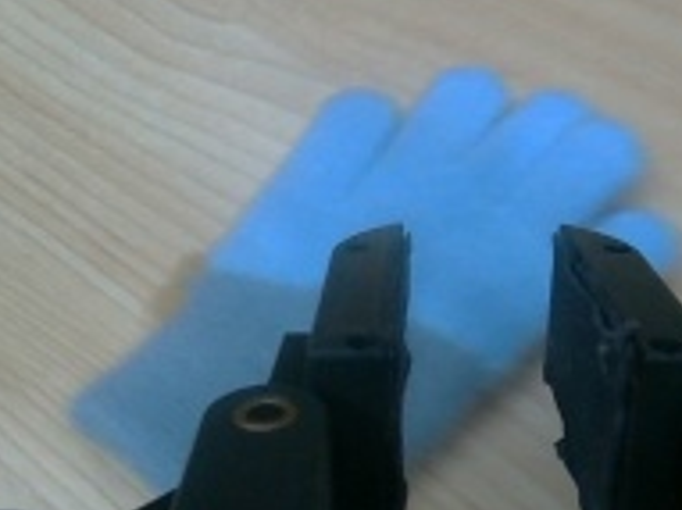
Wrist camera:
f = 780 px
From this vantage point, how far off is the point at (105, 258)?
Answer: The camera is 19.1 cm from the point at (105, 258).
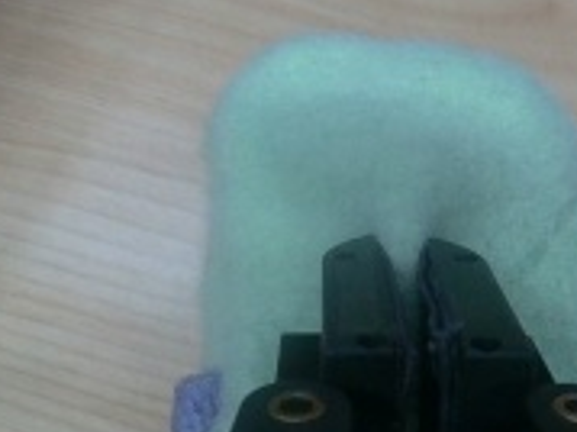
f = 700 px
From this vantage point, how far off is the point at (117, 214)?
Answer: The camera is 21.4 cm from the point at (117, 214).
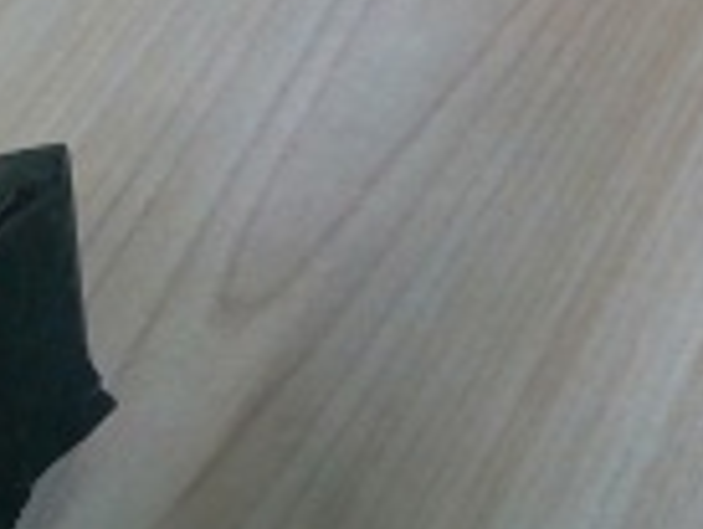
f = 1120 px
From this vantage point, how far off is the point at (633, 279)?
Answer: The camera is 12.2 cm from the point at (633, 279).
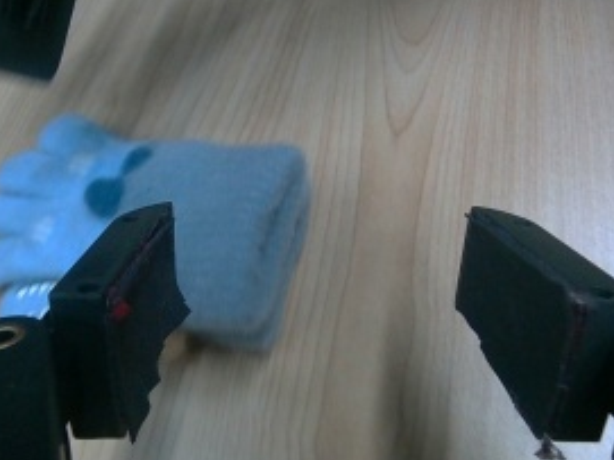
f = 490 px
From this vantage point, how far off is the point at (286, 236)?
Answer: The camera is 15.3 cm from the point at (286, 236).
